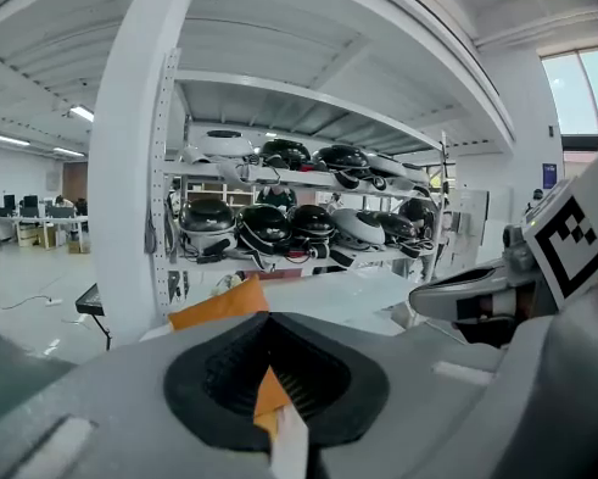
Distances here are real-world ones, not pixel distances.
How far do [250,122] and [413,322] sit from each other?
2.174m

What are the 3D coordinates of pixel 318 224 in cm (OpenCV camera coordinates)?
(11.3, -8.3, 106.5)

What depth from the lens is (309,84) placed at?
1922mm

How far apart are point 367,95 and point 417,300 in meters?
2.868

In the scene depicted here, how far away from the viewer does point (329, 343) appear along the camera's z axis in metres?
0.078

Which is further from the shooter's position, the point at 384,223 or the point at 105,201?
the point at 384,223

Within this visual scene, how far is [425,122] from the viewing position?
8.055ft

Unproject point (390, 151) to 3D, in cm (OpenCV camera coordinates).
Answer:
(89.0, -80.7, 159.7)

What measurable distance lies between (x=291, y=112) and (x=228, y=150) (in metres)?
0.532

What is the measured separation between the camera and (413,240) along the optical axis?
4.187 ft

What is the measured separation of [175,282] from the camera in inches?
47.63

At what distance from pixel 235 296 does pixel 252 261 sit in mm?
196

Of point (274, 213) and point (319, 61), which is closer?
point (274, 213)

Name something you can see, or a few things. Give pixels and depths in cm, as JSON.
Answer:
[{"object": "white pillar", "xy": [134, 160], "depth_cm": 45.1}, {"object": "pillow", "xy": [219, 304], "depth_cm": 62.9}]

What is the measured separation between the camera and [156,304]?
0.679 metres

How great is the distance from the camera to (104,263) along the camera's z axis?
47.2cm

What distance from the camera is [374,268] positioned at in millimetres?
1959

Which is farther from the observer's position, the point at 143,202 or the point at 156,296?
the point at 156,296
